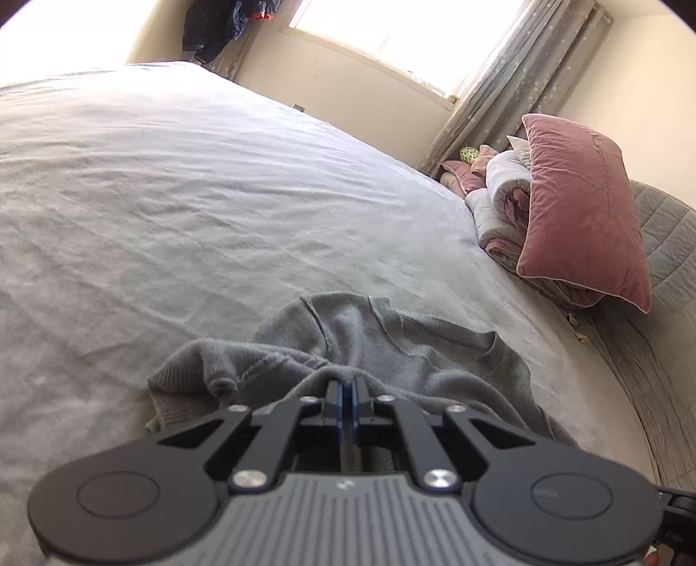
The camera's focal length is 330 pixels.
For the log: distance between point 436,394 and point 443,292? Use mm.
233 mm.
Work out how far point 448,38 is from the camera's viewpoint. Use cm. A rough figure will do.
171 cm.
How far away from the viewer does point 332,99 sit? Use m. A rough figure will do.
2.01 m.
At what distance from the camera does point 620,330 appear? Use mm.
741 mm.
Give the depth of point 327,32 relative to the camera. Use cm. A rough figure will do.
177 cm.
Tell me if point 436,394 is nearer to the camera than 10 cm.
No.
